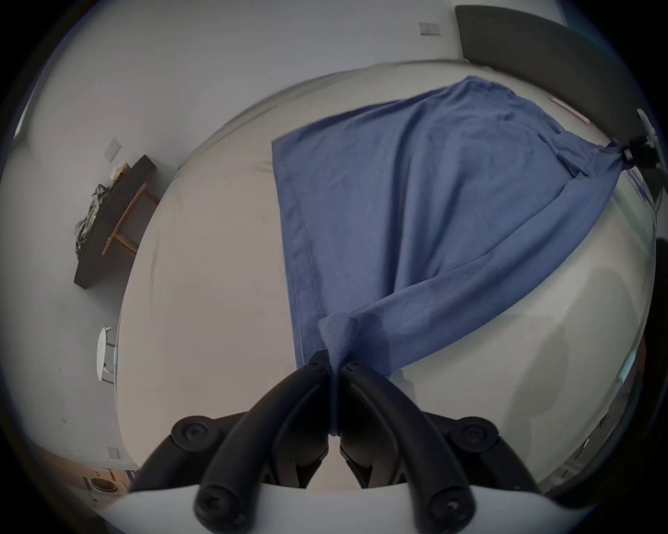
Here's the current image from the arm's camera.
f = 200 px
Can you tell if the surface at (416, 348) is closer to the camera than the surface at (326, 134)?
yes
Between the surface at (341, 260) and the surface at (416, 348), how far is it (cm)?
10.2
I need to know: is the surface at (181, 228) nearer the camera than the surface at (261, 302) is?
no
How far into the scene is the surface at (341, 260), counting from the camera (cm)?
18.5
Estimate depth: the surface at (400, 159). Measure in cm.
22.4
